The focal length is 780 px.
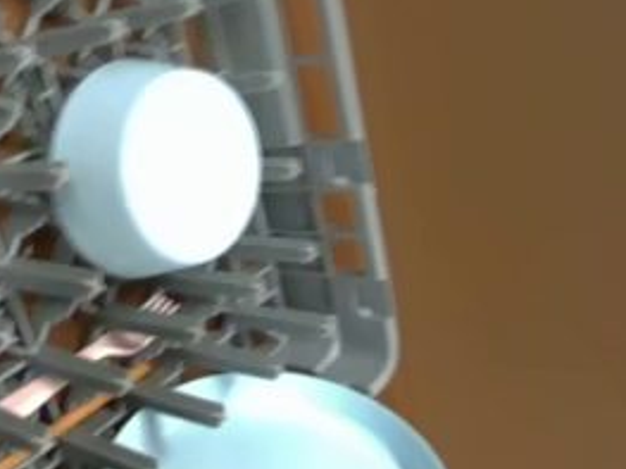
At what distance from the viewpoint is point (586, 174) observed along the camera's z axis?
1.949 feet

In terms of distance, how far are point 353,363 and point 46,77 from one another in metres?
0.281

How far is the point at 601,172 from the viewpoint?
1.926 ft

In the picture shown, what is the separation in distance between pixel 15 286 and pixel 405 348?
0.443 m

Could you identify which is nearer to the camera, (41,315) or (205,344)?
(41,315)

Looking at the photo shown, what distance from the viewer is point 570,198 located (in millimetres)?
606

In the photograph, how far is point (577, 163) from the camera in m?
0.593

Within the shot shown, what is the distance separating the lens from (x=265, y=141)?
52.1 cm

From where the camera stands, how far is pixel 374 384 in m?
0.520

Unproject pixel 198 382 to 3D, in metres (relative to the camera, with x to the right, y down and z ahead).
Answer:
(-0.071, 0.091, 0.469)

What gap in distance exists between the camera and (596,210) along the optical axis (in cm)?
60.0

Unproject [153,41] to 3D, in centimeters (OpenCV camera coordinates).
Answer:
(-9.6, -11.5, 45.5)

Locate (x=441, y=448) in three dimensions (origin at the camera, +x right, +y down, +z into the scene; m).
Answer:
(0.115, 0.204, 0.766)

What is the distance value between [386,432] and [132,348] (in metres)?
0.154

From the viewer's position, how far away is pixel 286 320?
0.504 metres

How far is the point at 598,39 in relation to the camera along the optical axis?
1.810 feet

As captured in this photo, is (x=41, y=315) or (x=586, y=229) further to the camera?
(x=586, y=229)

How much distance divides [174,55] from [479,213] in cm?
29.0

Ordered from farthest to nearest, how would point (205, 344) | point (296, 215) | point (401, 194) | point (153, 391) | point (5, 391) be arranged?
1. point (401, 194)
2. point (296, 215)
3. point (205, 344)
4. point (153, 391)
5. point (5, 391)

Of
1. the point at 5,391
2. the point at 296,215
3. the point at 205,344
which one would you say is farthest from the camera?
the point at 296,215

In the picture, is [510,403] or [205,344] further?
[510,403]

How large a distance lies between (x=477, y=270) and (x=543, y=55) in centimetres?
18.1

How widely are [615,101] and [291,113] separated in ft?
0.714
